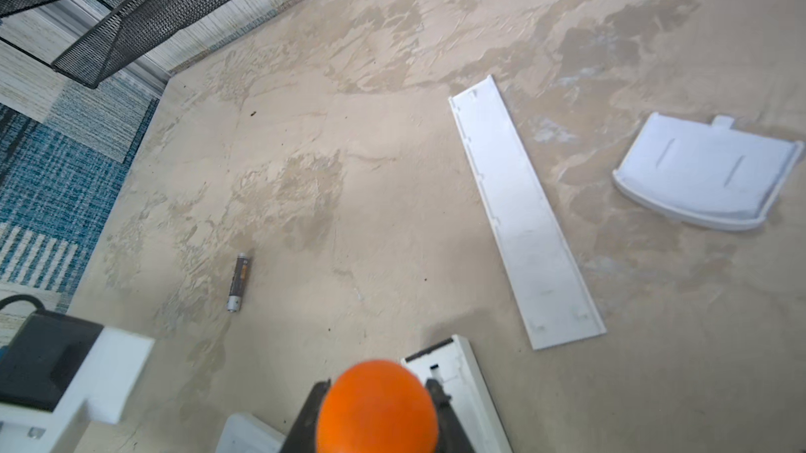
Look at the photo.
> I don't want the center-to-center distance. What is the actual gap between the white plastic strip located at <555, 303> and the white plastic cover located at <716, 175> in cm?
Roughly 2.8 cm
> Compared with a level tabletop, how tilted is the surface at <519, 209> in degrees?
Roughly 1°
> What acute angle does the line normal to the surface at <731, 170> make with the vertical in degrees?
Roughly 4°
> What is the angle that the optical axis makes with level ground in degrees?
Roughly 55°
